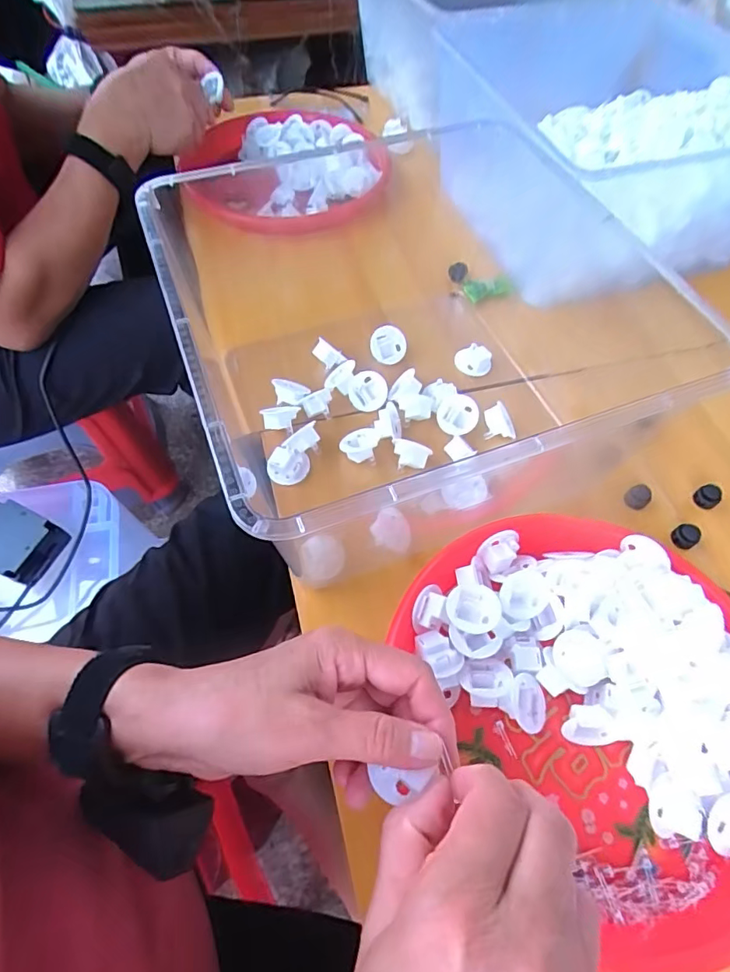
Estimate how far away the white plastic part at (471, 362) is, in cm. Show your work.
Opposite edges: (453, 360), (492, 360)
True span ≈ 3.6 cm
Span in pixels = 492 − 453 = 39 px
Focal length ≈ 520 px
Distance from the camera = focal length × true span / span in pixels = 520 × 3.6 / 39 = 48.0 cm
